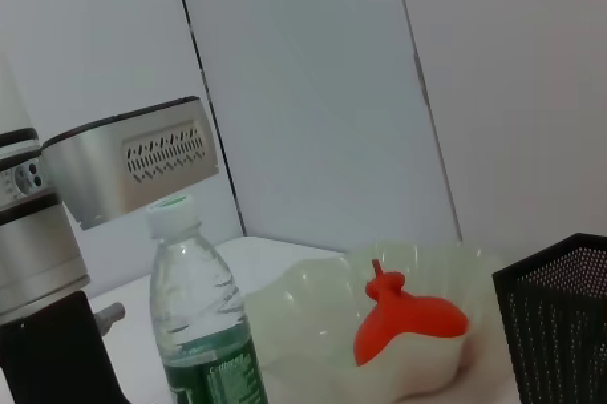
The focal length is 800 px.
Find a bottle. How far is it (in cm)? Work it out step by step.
Location: (202, 330)
Opposite edges: (151, 317), (241, 296)
Size in the image = √((241 − 151)² + (317 − 296)²) = 92 px
Real size ≈ 5.9 cm
Distance from the camera = focal length × real size / size in the image = 800 × 5.9 / 92 = 51.3 cm
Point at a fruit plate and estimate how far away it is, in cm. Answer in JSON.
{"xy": [308, 314], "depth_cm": 66.6}
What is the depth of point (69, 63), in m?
0.981
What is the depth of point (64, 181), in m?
0.413
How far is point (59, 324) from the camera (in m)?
0.407
